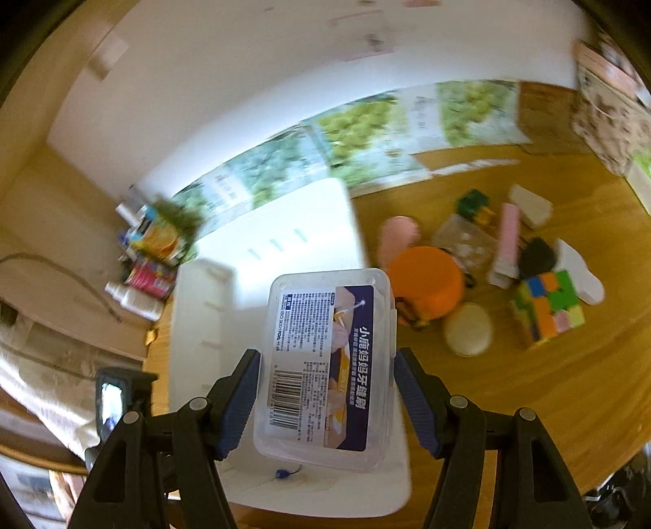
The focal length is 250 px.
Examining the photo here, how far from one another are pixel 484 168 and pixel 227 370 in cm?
47.4

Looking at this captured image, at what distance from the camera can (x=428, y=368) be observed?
229 mm

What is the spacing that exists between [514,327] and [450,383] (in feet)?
0.297

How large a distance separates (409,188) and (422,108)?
5.79 inches

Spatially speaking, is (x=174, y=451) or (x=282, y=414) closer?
(x=174, y=451)

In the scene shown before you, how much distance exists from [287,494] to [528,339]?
309 mm

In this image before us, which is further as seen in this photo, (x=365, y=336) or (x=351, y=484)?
(x=351, y=484)

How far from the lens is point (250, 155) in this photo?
0.369m

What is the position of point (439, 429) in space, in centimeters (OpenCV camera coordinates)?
(3.4, 4.3, 6.3)

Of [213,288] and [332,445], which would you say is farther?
[213,288]

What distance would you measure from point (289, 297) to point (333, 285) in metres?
0.022

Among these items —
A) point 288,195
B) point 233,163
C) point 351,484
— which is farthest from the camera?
point 233,163

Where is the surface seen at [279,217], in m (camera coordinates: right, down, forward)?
(-0.063, -0.089, 0.302)

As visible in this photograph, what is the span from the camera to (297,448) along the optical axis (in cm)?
9.4

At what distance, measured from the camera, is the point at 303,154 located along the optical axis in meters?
0.381

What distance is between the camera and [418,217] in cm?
30.4

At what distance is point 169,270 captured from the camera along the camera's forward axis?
17.85 inches

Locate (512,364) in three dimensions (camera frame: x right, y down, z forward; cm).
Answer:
(18.3, 7.7, 19.5)

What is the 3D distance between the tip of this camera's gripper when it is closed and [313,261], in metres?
0.218

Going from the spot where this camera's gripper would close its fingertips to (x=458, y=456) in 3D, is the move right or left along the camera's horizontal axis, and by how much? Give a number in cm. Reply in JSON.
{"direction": "right", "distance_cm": 3.3}

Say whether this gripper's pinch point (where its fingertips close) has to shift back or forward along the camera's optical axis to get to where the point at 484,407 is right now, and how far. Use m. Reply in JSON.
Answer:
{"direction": "forward", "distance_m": 0.061}

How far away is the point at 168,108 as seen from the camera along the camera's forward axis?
253 millimetres

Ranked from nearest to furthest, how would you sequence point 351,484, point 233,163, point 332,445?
point 332,445
point 351,484
point 233,163

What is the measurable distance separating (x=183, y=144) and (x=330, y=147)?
0.839 ft

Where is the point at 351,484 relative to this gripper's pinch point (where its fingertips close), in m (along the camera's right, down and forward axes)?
(0.022, 0.168, 0.073)

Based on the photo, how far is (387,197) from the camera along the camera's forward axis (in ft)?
1.097

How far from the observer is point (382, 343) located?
10.1 cm
